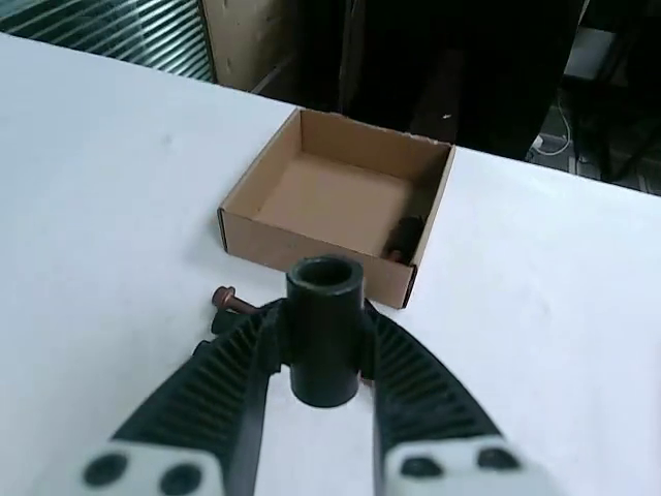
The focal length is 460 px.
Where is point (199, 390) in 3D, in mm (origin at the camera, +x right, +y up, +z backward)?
(-29, -29, -95)

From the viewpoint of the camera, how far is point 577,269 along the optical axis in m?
0.38

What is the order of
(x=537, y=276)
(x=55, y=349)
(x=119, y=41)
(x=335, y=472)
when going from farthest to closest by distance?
(x=119, y=41) → (x=537, y=276) → (x=55, y=349) → (x=335, y=472)

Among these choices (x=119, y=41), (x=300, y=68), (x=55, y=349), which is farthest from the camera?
(x=300, y=68)

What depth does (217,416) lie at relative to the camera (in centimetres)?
8.8

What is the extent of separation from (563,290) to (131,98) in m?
0.47

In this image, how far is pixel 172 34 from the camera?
1019 millimetres

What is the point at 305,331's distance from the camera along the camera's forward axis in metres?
0.12

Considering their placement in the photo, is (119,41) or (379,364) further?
(119,41)

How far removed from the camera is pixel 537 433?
0.29 m

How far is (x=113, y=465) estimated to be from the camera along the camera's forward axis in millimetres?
73

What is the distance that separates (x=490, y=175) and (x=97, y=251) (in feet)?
1.18

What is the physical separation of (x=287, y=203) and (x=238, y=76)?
92.8cm

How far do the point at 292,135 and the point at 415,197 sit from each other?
127 mm

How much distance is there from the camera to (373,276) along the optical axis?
33.1 centimetres

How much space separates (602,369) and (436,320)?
4.59 inches

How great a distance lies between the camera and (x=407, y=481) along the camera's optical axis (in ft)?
0.23

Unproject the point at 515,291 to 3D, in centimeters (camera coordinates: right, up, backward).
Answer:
(13.7, -3.4, -36.5)

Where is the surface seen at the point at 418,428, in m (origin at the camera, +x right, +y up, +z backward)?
(0.014, -0.033, -0.085)

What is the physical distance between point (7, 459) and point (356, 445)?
0.20 metres

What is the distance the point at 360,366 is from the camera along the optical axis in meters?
0.13

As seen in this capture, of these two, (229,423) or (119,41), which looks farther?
(119,41)

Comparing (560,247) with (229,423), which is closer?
(229,423)
